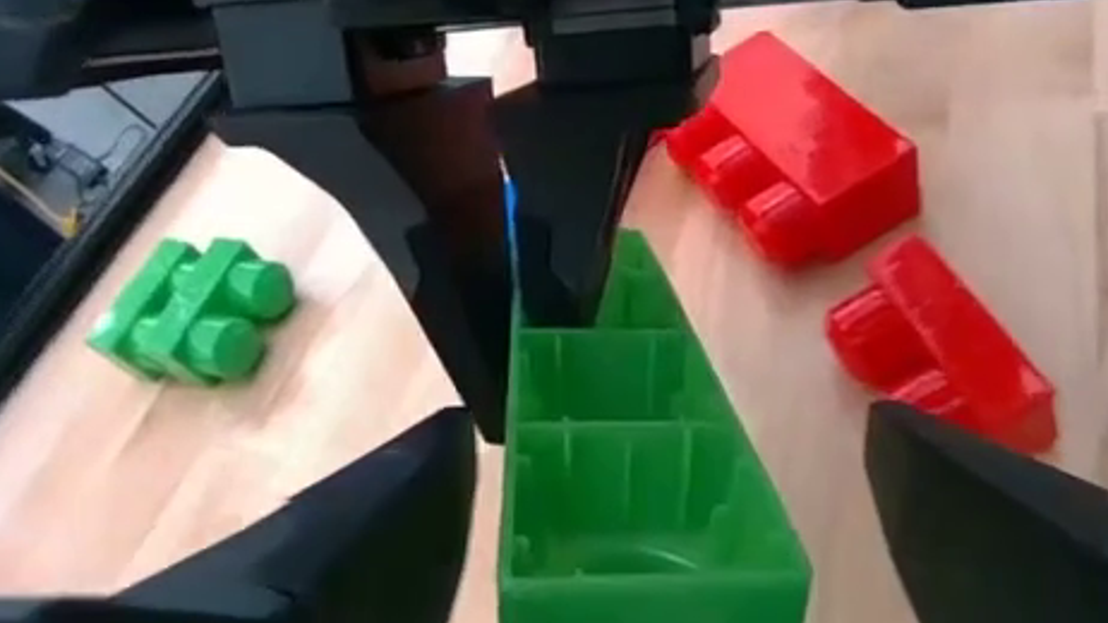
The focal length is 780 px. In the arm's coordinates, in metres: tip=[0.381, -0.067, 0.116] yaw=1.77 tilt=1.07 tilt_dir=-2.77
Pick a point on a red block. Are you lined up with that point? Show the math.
Red block: pixel (795, 156)
Where the gripper would land, going straight down: (676, 469)
Gap right in the image ≈ 0.033 m
Gap up in the image ≈ 0.157 m
Image right, in the arm's axes = (cos(yaw), sin(yaw)) = (cos(1.77), sin(1.77)) = (-0.198, 0.980)
Image up, in the arm's axes = (-sin(yaw), cos(yaw)) = (-0.980, -0.198)
Move = gap right * image right + gap up * image up = 0.033 * (-0.198, 0.980) + 0.157 * (-0.980, -0.198) = (-0.160, 0.001) m
New position = tip + move = (0.381, -0.067) + (-0.160, 0.001) = (0.221, -0.066) m
Distance to move = sqrt((-0.160)^2 + 0.001^2) = 0.160 m
Lined up (within 0.02 m)? 0.160 >= 0.02, so no
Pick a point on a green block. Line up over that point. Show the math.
Green block: pixel (193, 312)
Where the gripper would land, going straight down: (676, 469)
Gap right in the image ≈ -0.231 m
Gap up in the image ≈ 0.165 m
Image right, in the arm's axes = (cos(yaw), sin(yaw)) = (cos(1.77), sin(1.77)) = (-0.198, 0.980)
Image up, in the arm's axes = (-sin(yaw), cos(yaw)) = (-0.980, -0.198)
Move = gap right * image right + gap up * image up = -0.231 * (-0.198, 0.980) + 0.165 * (-0.980, -0.198) = (-0.116, -0.259) m
New position = tip + move = (0.381, -0.067) + (-0.116, -0.259) = (0.265, -0.326) m
Distance to move = sqrt((-0.116)^2 + (-0.259)^2) = 0.284 m
Lined up before moving (within 0.02 m)? 0.284 >= 0.02, so no
